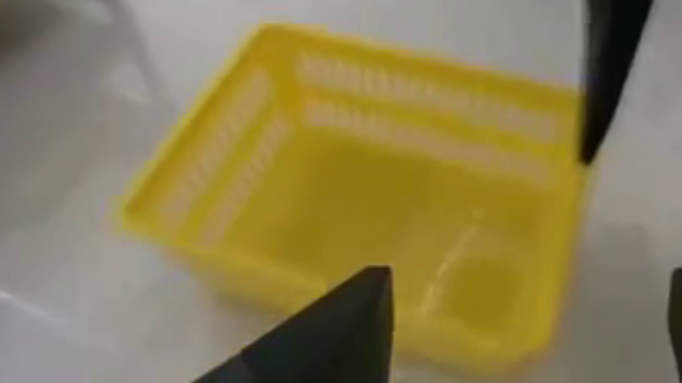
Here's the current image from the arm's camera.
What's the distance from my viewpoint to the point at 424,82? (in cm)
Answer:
I'd estimate 30.8cm.
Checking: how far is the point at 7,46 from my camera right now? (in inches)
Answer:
Close to 16.7in.
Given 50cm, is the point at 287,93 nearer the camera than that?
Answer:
Yes.
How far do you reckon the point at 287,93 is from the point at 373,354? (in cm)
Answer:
Just about 26.5cm.
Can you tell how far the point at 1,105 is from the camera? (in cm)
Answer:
Maybe 39.9cm.
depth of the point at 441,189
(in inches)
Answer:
Close to 13.5in.
